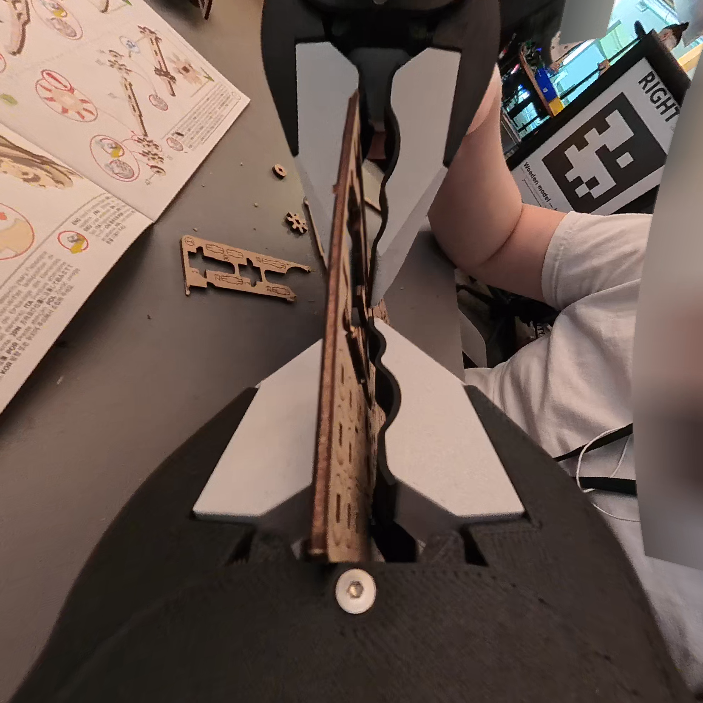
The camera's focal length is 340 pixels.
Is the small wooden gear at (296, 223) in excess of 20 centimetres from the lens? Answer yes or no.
yes

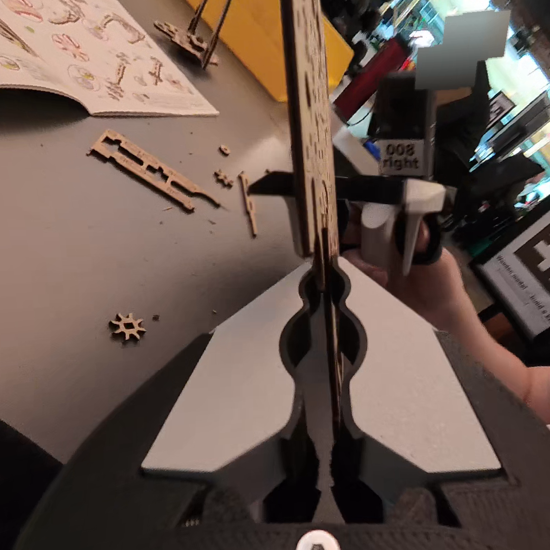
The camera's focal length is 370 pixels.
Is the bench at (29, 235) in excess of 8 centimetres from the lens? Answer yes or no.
yes

